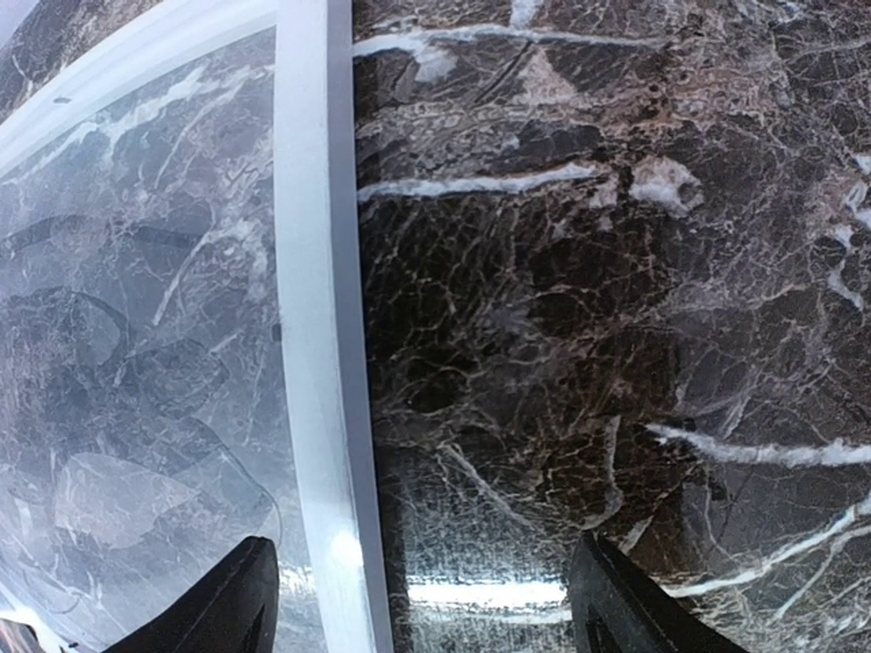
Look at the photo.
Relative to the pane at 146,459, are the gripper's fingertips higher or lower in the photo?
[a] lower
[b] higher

a

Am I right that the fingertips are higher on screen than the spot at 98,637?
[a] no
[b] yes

b

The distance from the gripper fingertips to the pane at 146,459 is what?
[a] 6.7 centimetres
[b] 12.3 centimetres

b

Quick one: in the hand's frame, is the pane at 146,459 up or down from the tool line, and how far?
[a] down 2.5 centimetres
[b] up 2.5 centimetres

a

